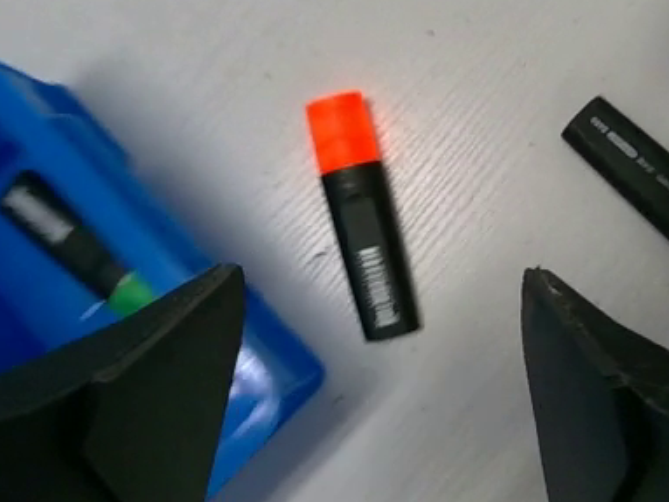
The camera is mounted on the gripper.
* **the orange-capped highlighter at column 353, row 175 long side (m):** 0.10
